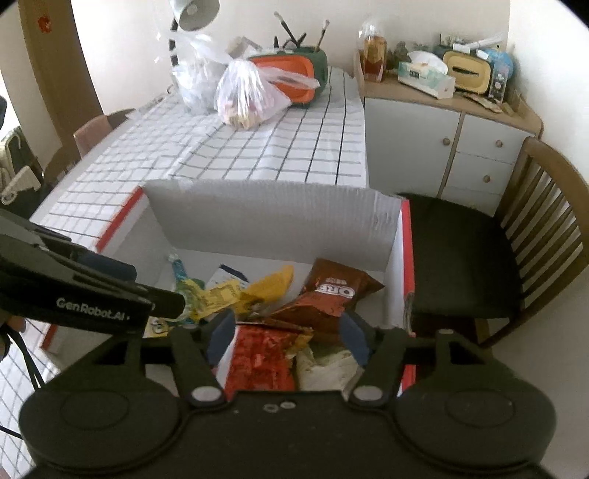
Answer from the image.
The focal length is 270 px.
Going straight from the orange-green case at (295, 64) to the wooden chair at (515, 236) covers 81.0 centimetres.
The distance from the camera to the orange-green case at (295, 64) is 50.1 centimetres.
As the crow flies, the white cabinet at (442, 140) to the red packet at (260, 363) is 76.7 centimetres.
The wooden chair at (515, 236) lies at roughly 65.3 centimetres from the camera.
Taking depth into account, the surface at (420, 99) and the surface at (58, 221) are 93.4 centimetres apart.
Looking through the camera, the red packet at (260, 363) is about 19.0 centimetres away.
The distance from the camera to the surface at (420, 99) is 59.8 centimetres.
